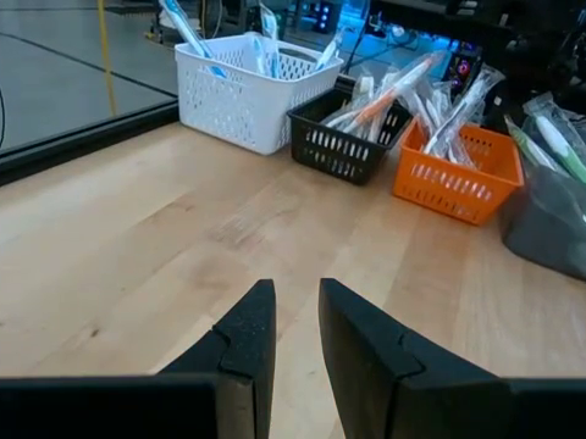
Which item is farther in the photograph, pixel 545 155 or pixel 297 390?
pixel 545 155

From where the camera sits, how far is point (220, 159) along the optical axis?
1.352ft

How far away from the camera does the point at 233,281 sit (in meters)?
0.27

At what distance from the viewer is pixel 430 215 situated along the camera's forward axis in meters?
0.40

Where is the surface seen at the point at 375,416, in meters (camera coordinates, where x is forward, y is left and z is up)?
(0.069, -0.014, -0.034)

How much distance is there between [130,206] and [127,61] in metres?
3.79

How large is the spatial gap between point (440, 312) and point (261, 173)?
211 millimetres

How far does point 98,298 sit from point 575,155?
0.46 m

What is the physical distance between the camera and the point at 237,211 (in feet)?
1.11

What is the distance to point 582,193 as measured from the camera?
0.34 metres

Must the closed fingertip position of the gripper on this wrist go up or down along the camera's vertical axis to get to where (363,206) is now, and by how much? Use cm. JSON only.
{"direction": "up", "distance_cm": 3.2}

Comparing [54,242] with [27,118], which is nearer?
[54,242]

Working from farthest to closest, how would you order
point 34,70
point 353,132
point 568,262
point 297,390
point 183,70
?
point 34,70, point 353,132, point 183,70, point 568,262, point 297,390

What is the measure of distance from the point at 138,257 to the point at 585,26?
47.9cm

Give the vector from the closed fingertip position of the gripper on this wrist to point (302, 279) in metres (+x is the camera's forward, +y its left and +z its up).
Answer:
(0.174, -0.006, -0.023)

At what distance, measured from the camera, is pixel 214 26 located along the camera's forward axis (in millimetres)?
4601

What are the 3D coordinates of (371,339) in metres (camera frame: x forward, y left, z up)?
(0.072, -0.014, -0.021)

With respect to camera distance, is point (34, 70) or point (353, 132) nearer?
point (353, 132)

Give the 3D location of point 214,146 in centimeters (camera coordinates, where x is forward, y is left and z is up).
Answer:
(43.1, 8.7, 8.0)

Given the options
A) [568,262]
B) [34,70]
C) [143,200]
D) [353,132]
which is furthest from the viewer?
[34,70]

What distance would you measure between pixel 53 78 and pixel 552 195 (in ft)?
11.05

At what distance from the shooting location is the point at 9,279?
223mm

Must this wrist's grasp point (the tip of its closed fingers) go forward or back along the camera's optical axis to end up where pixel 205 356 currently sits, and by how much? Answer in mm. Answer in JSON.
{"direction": "back", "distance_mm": 47}

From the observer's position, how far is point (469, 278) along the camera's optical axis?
32.7cm

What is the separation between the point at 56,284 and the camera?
22.9cm

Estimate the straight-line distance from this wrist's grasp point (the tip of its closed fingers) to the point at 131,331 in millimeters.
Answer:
146

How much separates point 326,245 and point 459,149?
0.681 feet
